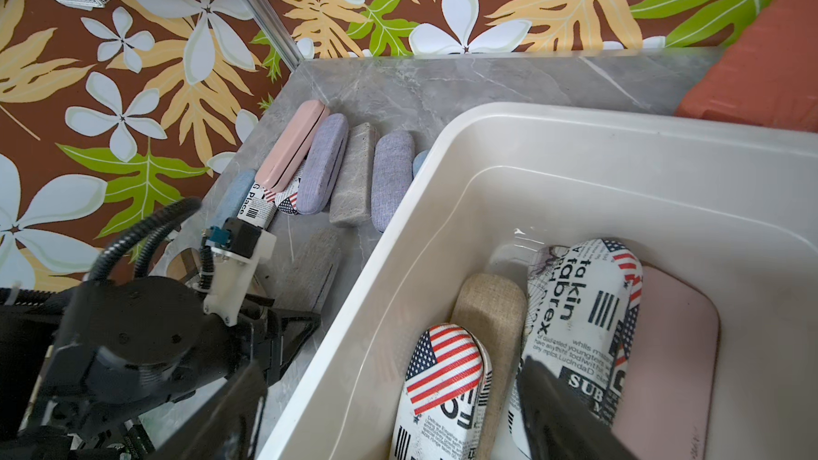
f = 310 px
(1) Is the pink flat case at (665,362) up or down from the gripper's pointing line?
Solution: Down.
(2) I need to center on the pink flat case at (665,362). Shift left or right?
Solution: Right.
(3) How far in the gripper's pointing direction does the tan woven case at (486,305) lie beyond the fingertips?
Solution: Around 15.3 cm.
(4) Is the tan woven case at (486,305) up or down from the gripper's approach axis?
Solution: Down.
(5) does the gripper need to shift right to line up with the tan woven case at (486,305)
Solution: Yes.
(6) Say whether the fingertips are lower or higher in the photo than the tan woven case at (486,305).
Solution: Lower.
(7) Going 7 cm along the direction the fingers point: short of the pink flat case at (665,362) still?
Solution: Yes.
